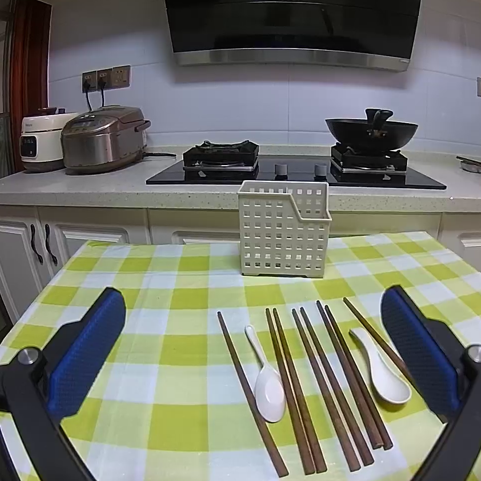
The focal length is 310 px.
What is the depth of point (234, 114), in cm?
121.1
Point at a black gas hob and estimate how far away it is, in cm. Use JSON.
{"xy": [403, 179], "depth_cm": 78.2}
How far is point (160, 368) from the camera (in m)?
0.307
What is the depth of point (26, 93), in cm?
115.3
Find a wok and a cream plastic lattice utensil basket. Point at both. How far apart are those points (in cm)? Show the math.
Wok: pixel (375, 134), depth ≈ 80.3 cm
Cream plastic lattice utensil basket: pixel (284, 218), depth ≈ 48.0 cm
Difference across the image ≈ 36.5 cm
Depth difference = 80.3 - 48.0 = 32.3 cm
Total distance = sqrt(difference across the image^2 + depth difference^2) = sqrt(36.5^2 + 32.3^2) = 48.7 cm
